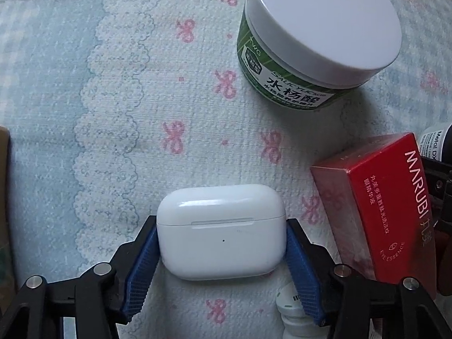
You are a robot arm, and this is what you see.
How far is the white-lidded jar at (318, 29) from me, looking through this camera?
The depth is 7.2 centimetres.

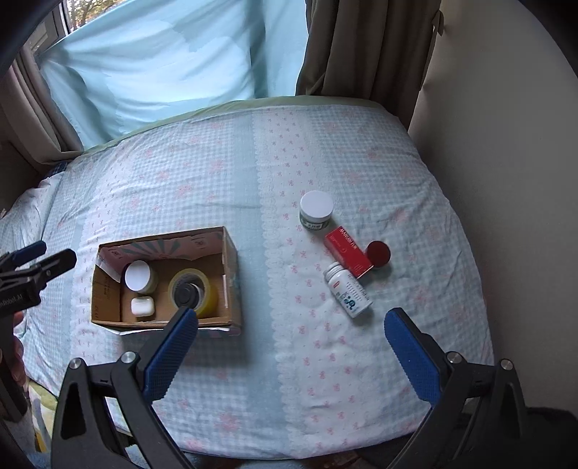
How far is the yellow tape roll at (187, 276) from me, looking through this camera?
The depth is 40.1 centimetres.

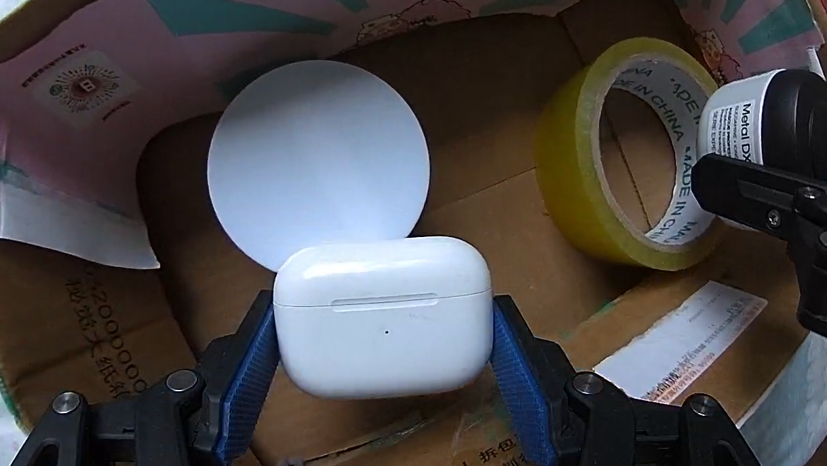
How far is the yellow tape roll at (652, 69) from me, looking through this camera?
The depth is 14.8 centimetres.

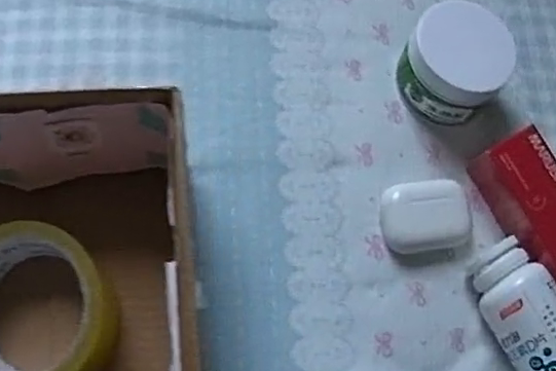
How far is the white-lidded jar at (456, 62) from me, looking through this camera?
The depth is 37.4 centimetres.

